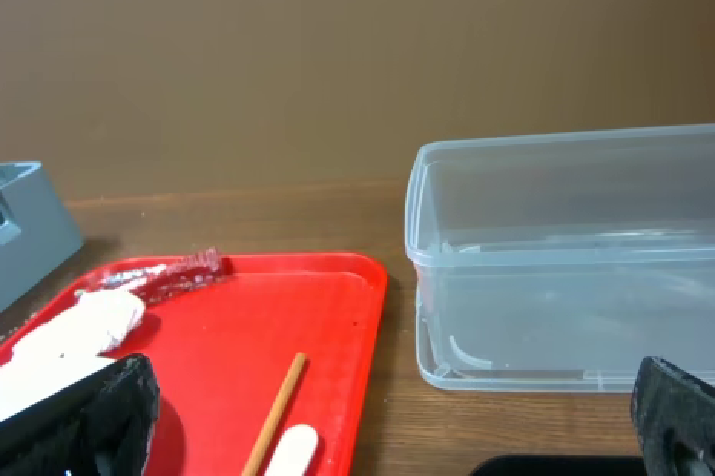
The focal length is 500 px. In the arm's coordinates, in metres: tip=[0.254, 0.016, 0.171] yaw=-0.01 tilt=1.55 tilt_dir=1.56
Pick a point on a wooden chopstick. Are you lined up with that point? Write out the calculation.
Wooden chopstick: pixel (264, 439)
Going straight down, the gripper lands: below the picture
Offset right in the picture ≈ -0.096 m
Offset up in the picture ≈ 0.131 m
Picture right, in the arm's axes = (cos(yaw), sin(yaw)) = (cos(-0.01), sin(-0.01)) = (1.000, -0.010)
Picture up, in the arm's axes = (-sin(yaw), cos(yaw)) = (0.010, 1.000)
Move = offset right * picture right + offset up * picture up = -0.096 * (1.000, -0.010) + 0.131 * (0.010, 1.000) = (-0.095, 0.132) m
New position = tip + move = (0.254, 0.016) + (-0.095, 0.132) = (0.159, 0.148) m
Length of the move = sqrt((-0.095)^2 + 0.132^2) = 0.163 m
Lined up (within 0.02 m)? 0.163 >= 0.02, so no
